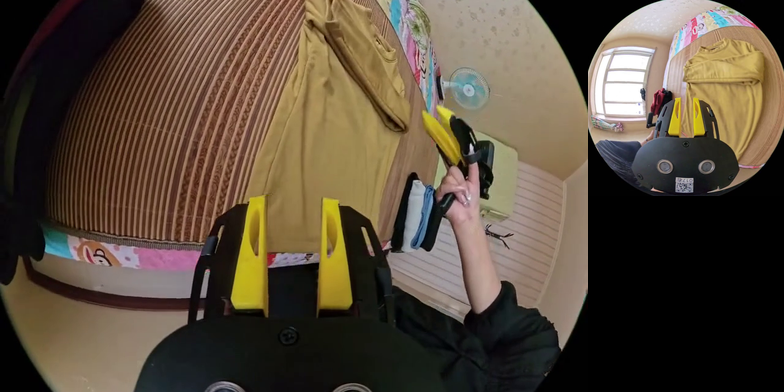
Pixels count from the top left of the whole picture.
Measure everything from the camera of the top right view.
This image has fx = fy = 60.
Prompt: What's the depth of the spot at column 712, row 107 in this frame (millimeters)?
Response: 278 millimeters

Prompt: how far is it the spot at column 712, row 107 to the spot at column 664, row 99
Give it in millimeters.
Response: 543 millimeters

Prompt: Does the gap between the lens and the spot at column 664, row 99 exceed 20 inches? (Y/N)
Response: Y

